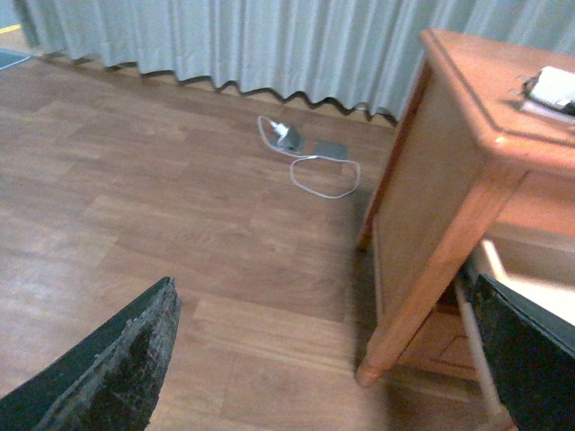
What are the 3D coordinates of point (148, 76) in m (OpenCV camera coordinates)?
(-0.647, -0.674, 1.661)

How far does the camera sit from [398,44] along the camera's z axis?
139.2cm

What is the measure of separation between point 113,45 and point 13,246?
1.124 metres

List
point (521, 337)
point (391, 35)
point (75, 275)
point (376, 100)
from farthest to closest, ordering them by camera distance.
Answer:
point (376, 100) → point (391, 35) → point (75, 275) → point (521, 337)

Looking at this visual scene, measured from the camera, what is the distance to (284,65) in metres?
1.519

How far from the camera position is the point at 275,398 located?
0.621m

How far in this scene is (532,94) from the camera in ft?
1.065

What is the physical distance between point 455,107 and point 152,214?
788 mm

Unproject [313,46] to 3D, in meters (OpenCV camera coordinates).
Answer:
(0.104, -0.713, 1.452)

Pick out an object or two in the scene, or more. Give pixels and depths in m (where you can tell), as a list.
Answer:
- white cable (281, 130)
- cabinet (450, 206): 0.385 m

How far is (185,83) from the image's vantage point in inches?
64.57

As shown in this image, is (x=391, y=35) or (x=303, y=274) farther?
(x=391, y=35)

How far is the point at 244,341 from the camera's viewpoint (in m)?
0.698

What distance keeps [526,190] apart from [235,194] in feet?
2.690

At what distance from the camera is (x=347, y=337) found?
28.89 inches

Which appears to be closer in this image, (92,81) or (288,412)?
(288,412)

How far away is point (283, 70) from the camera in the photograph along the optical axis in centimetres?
152.9

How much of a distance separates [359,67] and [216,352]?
4.187 feet
